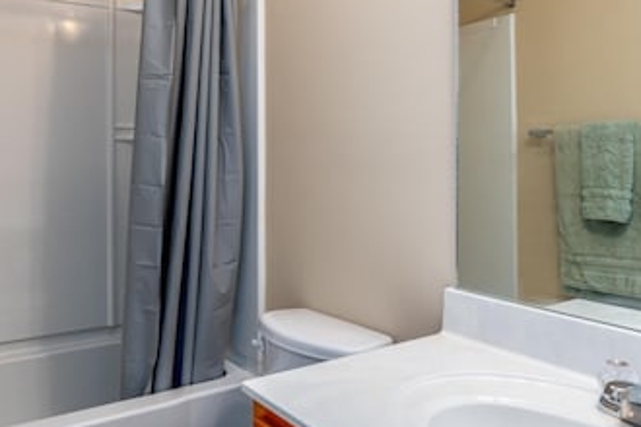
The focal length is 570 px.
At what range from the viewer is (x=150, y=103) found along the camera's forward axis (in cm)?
170

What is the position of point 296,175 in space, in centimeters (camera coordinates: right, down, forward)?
(-9, -13, 188)

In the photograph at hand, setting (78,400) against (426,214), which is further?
(78,400)

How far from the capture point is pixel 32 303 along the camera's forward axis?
2197 mm

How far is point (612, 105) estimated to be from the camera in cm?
115

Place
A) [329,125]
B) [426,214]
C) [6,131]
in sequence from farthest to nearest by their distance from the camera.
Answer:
1. [6,131]
2. [329,125]
3. [426,214]

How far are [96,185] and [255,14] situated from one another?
3.27 ft

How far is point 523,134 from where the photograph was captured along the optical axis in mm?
1293

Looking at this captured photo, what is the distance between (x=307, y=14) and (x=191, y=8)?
1.23ft

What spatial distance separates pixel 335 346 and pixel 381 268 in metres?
0.24

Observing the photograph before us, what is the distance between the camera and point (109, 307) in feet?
7.78

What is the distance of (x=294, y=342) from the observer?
1.56 metres

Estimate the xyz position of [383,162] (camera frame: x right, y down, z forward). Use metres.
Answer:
(0.16, -0.14, 1.55)

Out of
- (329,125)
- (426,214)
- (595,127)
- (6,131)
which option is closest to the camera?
(595,127)

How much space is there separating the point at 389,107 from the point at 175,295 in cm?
88

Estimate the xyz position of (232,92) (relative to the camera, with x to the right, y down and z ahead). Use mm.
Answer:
(-296, -403, 1827)

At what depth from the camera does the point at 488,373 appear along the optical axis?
3.73 ft

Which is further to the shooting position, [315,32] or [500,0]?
[315,32]

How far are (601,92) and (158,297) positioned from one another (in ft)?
4.36

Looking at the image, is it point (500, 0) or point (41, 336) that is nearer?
point (500, 0)

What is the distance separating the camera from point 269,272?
6.71ft

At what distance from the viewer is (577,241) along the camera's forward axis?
1224 millimetres

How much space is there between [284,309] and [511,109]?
1.02 m
